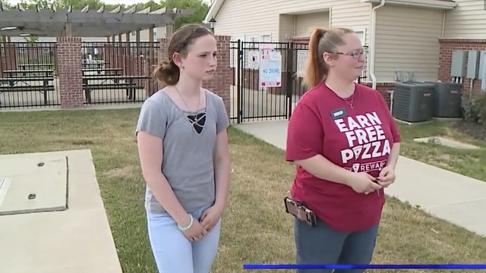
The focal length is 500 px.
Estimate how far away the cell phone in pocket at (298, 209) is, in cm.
238.5
